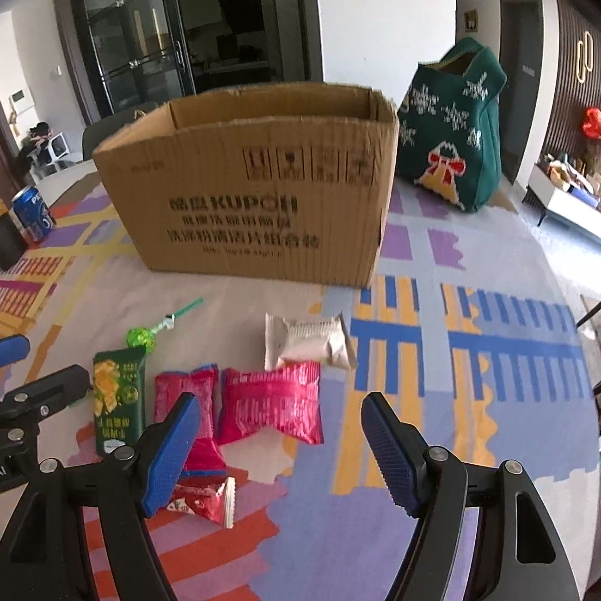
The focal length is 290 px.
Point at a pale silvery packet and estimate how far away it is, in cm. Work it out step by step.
Pixel: (293, 341)
Endpoints: (266, 341), (350, 341)
Size in the image = 350 - 266 = 84 px
True size ≈ 5.9 cm
Depth = focal length × true size / size in the image = 290 × 5.9 / 84 = 20.4 cm
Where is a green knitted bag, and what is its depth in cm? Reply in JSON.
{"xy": [447, 113], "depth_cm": 23.2}
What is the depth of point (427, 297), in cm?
23.5
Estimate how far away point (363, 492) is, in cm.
15.2
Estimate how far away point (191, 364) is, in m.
0.22
